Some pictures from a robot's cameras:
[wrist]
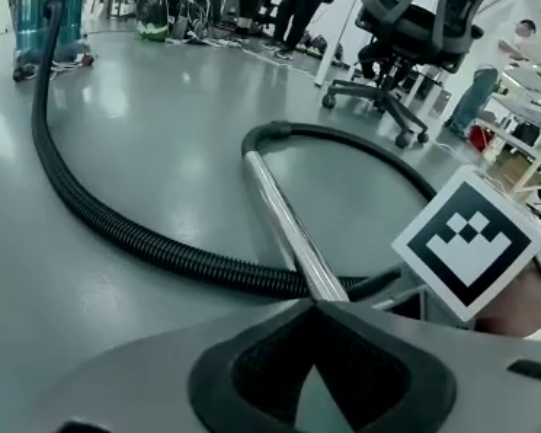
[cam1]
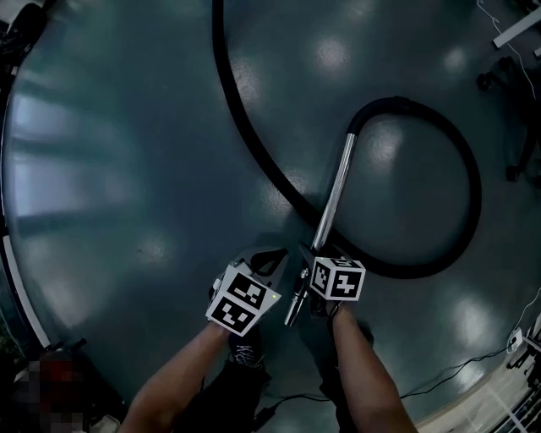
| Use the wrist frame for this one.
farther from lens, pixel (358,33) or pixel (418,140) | pixel (358,33) |
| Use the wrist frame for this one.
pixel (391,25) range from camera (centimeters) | 58 |
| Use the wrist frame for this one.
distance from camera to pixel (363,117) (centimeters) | 103 |
